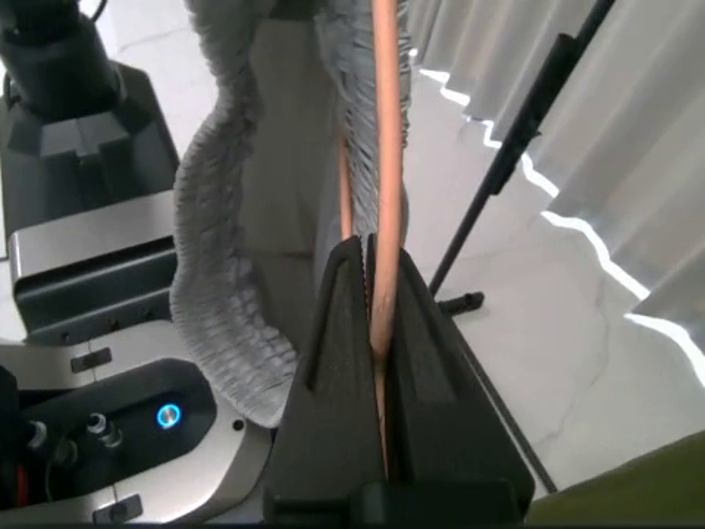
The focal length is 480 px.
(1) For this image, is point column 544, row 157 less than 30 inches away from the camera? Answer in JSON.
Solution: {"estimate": false}
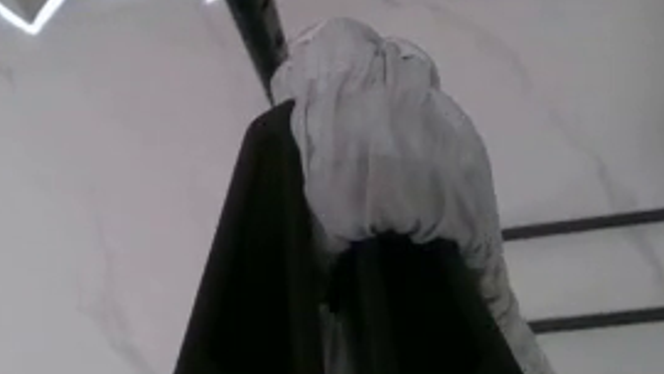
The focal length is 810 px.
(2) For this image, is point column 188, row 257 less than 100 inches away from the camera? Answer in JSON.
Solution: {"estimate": true}
